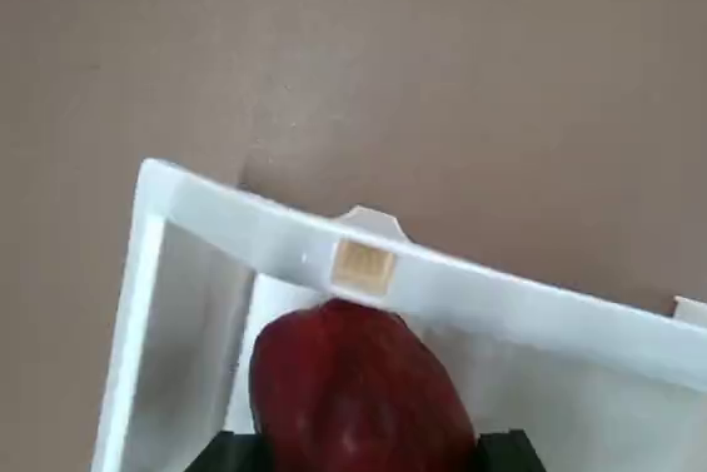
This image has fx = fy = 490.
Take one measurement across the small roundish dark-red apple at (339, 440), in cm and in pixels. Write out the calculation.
Real size ≈ 5.4 cm
Endpoints: (273, 461), (462, 404)
Size in the image = √((462 - 273)² + (461 - 404)²) = 197 px
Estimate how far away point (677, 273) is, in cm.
19.8
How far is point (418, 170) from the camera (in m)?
0.185
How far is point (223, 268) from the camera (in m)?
0.178
